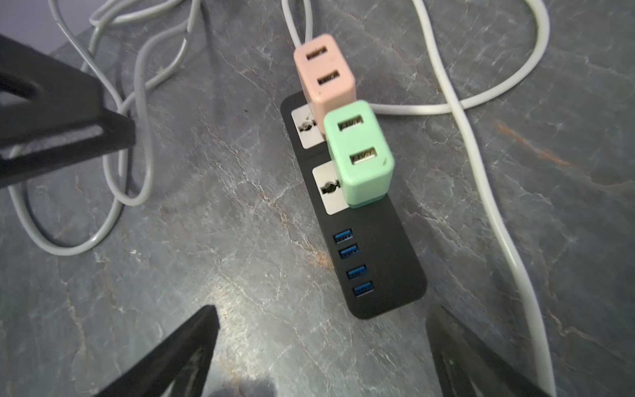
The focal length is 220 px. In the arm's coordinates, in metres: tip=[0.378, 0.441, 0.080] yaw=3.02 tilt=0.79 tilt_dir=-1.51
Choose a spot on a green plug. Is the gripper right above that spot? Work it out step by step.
Green plug: pixel (360, 154)
Spot straight below the gripper: (335, 297)
Offset right in the picture ≈ 0.022 m
Offset up in the picture ≈ 0.068 m
Picture right, in the arm's axes = (cos(yaw), sin(yaw)) = (cos(3.02), sin(3.02)) = (-0.993, 0.121)
Picture up, in the arm's axes = (-sin(yaw), cos(yaw)) = (-0.121, -0.993)
Move = offset right × picture right + offset up × picture up = 0.022 × (-0.993, 0.121) + 0.068 × (-0.121, -0.993) = (-0.030, -0.065) m
Target = tip + move = (0.378, 0.441) + (-0.030, -0.065) = (0.348, 0.376) m
Length of the move = √((-0.030)² + (-0.065)²) = 0.072 m
Lined up (within 0.02 m)? 0.072 ≥ 0.02, so no
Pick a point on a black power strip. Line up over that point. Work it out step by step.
Black power strip: pixel (385, 271)
Spot straight below the gripper: (335, 297)
Offset right in the picture ≈ 0.033 m
Offset up in the picture ≈ 0.017 m
Picture right, in the arm's axes = (cos(yaw), sin(yaw)) = (cos(3.02), sin(3.02)) = (-0.993, 0.121)
Picture up, in the arm's axes = (-sin(yaw), cos(yaw)) = (-0.121, -0.993)
Move = offset right × picture right + offset up × picture up = 0.033 × (-0.993, 0.121) + 0.017 × (-0.121, -0.993) = (-0.035, -0.013) m
Target = tip + move = (0.378, 0.441) + (-0.035, -0.013) = (0.343, 0.428) m
Length of the move = √((-0.035)² + (-0.013)²) = 0.037 m
Lined up before the move (within 0.02 m)? 0.037 ≥ 0.02, so no
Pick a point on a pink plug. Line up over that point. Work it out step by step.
Pink plug: pixel (326, 75)
Spot straight below the gripper: (335, 297)
Offset right in the picture ≈ 0.006 m, ignoring height (the point only appears left of the landing spot because of the viewpoint)
Offset up in the picture ≈ 0.115 m
Picture right, in the arm's axes = (cos(yaw), sin(yaw)) = (cos(3.02), sin(3.02)) = (-0.993, 0.121)
Picture up, in the arm's axes = (-sin(yaw), cos(yaw)) = (-0.121, -0.993)
Move = offset right × picture right + offset up × picture up = 0.006 × (-0.993, 0.121) + 0.115 × (-0.121, -0.993) = (-0.020, -0.113) m
Target = tip + move = (0.378, 0.441) + (-0.020, -0.113) = (0.358, 0.328) m
Length of the move = √((-0.020)² + (-0.113)²) = 0.115 m
Lined up before the move (within 0.02 m)? 0.115 ≥ 0.02, so no
